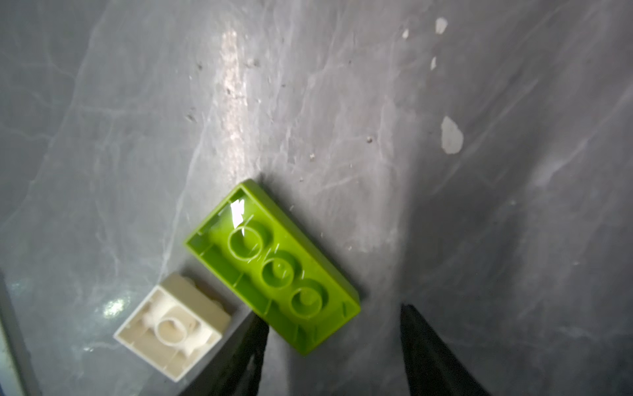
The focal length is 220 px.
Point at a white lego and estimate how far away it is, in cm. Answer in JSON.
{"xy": [176, 325], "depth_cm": 9.3}
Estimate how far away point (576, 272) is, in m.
0.098
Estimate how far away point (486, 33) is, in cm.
7.7
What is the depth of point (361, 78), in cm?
8.0
